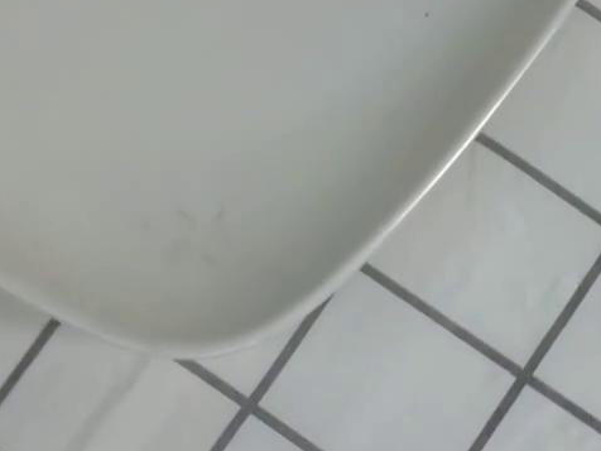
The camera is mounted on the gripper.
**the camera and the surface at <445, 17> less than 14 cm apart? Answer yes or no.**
no

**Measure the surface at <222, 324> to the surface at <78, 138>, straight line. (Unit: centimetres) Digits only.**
6.0

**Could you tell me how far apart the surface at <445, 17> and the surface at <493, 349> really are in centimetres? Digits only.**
7.9

